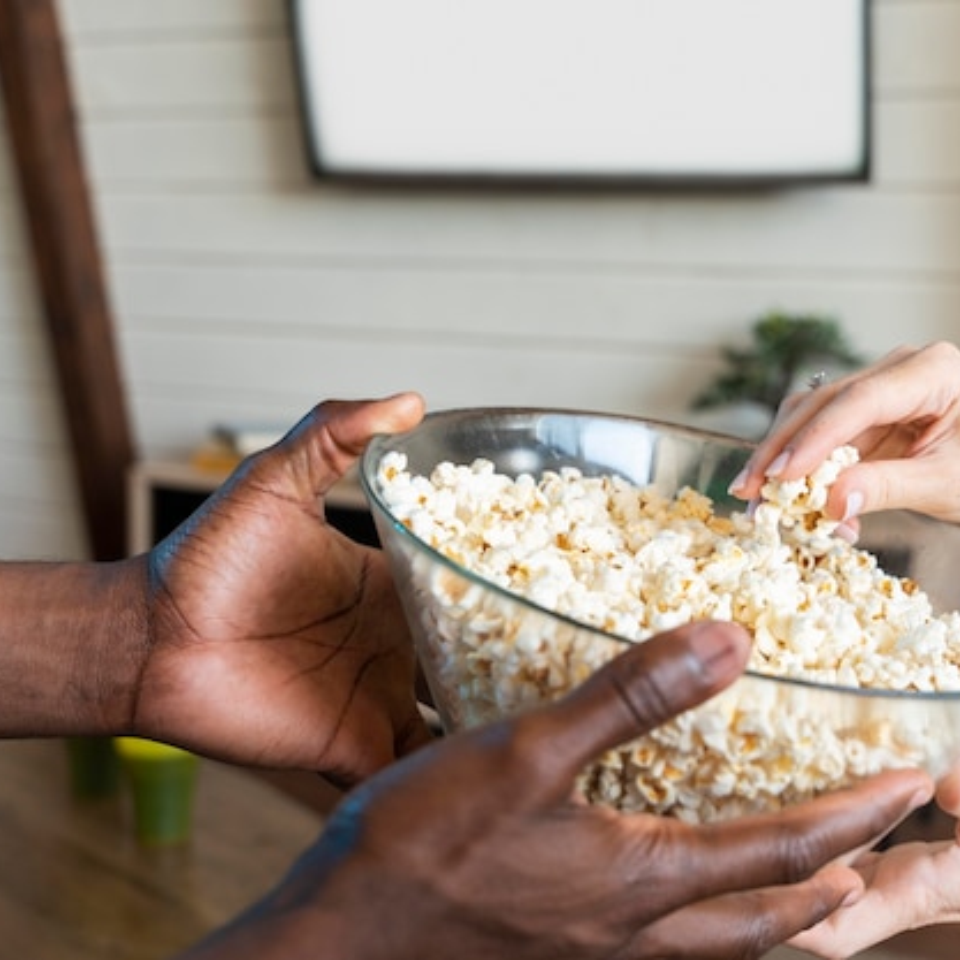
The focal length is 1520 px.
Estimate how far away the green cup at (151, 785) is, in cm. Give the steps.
Endpoints: (151, 740), (151, 844)
Physical span ≈ 14.0 cm
Apparent span = 844 - 740 = 104 px
Distance = focal length * physical span / apparent span = 1520 * 14.0 / 104 = 204.6 cm
